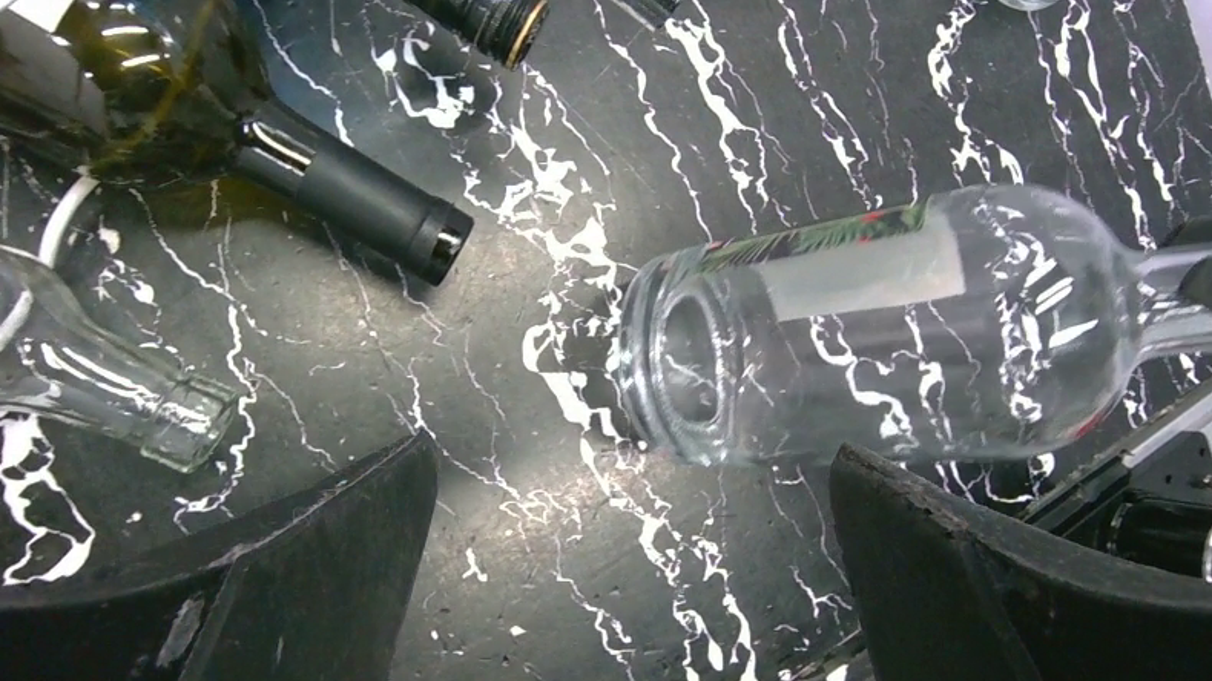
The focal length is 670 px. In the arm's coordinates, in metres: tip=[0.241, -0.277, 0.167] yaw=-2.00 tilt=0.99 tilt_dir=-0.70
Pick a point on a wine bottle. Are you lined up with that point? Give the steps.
Wine bottle: pixel (79, 379)
Spot straight below the gripper: (501, 430)
Offset right in the image ≈ -0.137 m
Offset up in the image ≈ 0.018 m
Image right, in the arm's axes = (cos(yaw), sin(yaw)) = (cos(-2.00), sin(-2.00)) = (-0.416, -0.909)
Image up, in the arm's axes = (-sin(yaw), cos(yaw)) = (0.909, -0.416)
Move = offset right * image right + offset up * image up = -0.137 * (-0.416, -0.909) + 0.018 * (0.909, -0.416) = (0.073, 0.117) m
Target = tip + move = (0.241, -0.277) + (0.073, 0.117) = (0.314, -0.160) m
Length of the move = sqrt(0.073^2 + 0.117^2) = 0.138 m
Lined up (within 0.02 m)? 0.138 >= 0.02, so no
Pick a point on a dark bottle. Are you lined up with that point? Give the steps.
Dark bottle: pixel (503, 42)
Spot straight below the gripper: (501, 430)
Offset right in the image ≈ -0.013 m
Offset up in the image ≈ 0.141 m
Image right, in the arm's axes = (cos(yaw), sin(yaw)) = (cos(-2.00), sin(-2.00)) = (-0.416, -0.909)
Image up, in the arm's axes = (-sin(yaw), cos(yaw)) = (0.909, -0.416)
Move = offset right * image right + offset up * image up = -0.013 * (-0.416, -0.909) + 0.141 * (0.909, -0.416) = (0.134, -0.047) m
Target = tip + move = (0.241, -0.277) + (0.134, -0.047) = (0.375, -0.324) m
Length of the move = sqrt(0.134^2 + (-0.047)^2) = 0.142 m
Lined up (within 0.02 m)? 0.142 >= 0.02, so no
